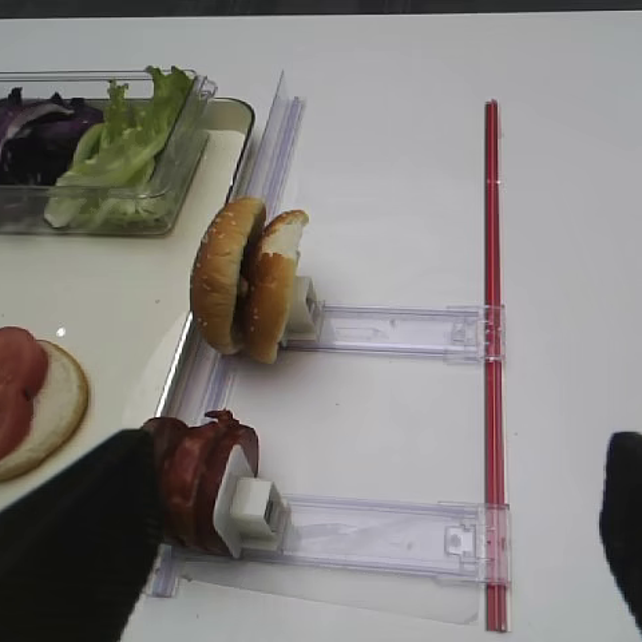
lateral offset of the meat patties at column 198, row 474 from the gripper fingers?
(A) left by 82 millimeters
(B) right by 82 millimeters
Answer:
(A)
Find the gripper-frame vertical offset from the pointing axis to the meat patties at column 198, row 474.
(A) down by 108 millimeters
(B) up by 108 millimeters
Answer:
(A)
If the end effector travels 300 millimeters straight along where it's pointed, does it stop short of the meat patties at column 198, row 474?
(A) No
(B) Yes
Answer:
(A)
